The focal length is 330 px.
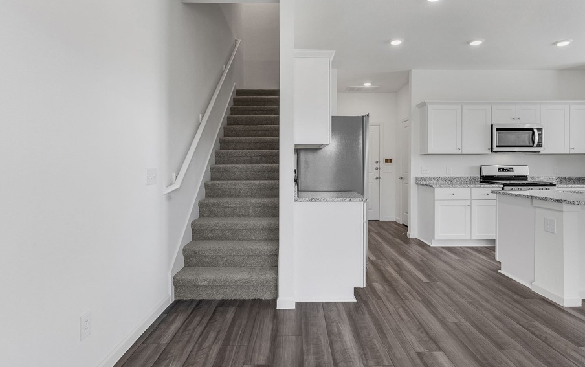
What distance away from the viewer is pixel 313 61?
2942mm

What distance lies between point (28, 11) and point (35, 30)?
69 mm

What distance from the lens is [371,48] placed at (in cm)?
431

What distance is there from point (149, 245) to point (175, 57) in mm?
1614

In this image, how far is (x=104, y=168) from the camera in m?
1.84

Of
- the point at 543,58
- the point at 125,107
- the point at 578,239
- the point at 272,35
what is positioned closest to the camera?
the point at 125,107

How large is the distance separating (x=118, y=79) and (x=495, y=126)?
16.5 ft

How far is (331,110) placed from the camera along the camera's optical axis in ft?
9.77

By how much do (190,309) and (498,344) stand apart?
7.35 ft

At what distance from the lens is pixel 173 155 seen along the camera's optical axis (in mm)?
2856

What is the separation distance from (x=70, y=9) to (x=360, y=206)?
227 centimetres

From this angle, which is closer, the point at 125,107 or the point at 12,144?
the point at 12,144

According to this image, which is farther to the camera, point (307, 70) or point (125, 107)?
point (307, 70)

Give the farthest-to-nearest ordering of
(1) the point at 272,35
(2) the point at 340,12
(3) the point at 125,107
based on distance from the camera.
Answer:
(1) the point at 272,35 → (2) the point at 340,12 → (3) the point at 125,107

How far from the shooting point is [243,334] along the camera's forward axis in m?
2.26

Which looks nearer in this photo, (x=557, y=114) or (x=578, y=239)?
(x=578, y=239)

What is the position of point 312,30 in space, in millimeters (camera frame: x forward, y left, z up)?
(3805, -236, 1801)

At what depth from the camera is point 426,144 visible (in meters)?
5.03

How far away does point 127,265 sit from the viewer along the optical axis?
2100 millimetres

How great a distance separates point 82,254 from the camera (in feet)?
5.47

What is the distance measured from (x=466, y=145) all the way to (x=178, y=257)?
4.46 metres

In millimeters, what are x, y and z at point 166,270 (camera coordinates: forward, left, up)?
(2720, 1034, -713)

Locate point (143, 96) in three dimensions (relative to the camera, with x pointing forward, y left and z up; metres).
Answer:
(2.29, 1.03, 0.61)
